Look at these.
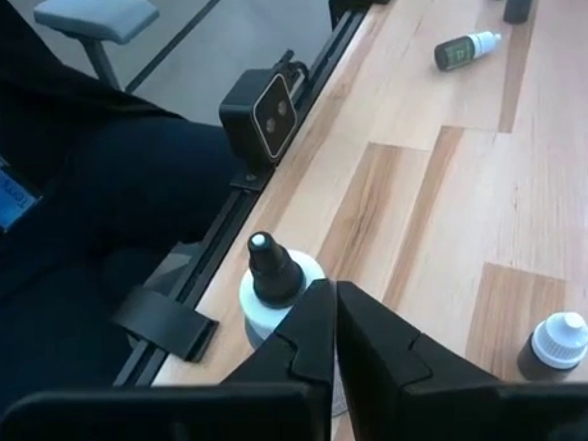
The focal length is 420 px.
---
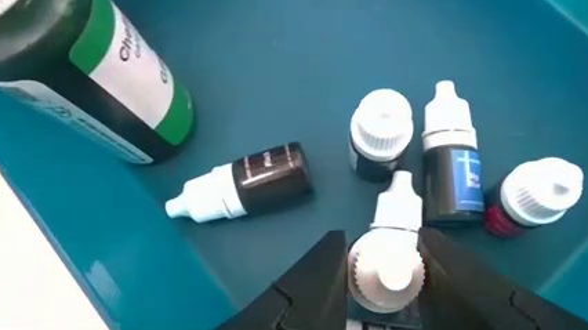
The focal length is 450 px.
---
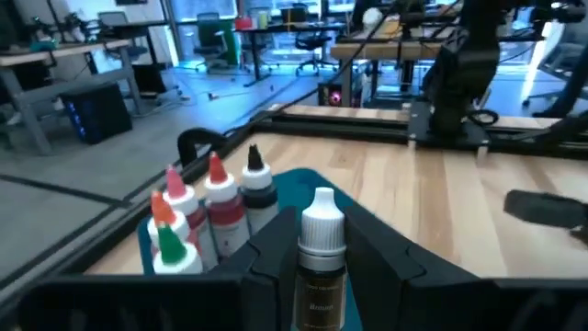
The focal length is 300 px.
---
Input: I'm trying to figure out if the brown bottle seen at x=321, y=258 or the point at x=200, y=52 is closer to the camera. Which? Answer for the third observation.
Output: The brown bottle seen at x=321, y=258.
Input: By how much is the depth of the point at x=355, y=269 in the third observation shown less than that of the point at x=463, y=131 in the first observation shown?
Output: 18.6 cm.
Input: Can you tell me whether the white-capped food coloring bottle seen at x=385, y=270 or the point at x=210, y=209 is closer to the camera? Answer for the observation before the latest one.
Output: The white-capped food coloring bottle seen at x=385, y=270.
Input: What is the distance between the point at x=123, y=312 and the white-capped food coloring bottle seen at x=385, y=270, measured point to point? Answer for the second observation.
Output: Approx. 5.6 cm.
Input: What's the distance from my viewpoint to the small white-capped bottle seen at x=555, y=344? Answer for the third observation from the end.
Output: Approx. 15.3 cm.
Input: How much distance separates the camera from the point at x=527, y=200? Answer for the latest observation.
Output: Approx. 21.7 cm.
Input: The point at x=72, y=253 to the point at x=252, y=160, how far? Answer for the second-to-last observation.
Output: Approx. 6.2 cm.
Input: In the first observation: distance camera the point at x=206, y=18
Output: Approx. 229.0 cm.
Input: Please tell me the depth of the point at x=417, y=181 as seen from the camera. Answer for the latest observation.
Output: Approx. 42.5 cm.
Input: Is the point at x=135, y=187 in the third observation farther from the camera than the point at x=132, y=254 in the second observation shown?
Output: Yes.
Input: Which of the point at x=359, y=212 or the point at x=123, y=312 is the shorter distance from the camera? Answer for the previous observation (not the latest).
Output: The point at x=123, y=312.
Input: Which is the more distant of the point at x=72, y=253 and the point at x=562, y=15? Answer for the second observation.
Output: The point at x=562, y=15.
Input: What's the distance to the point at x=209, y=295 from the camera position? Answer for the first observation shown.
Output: Approx. 24.1 cm.
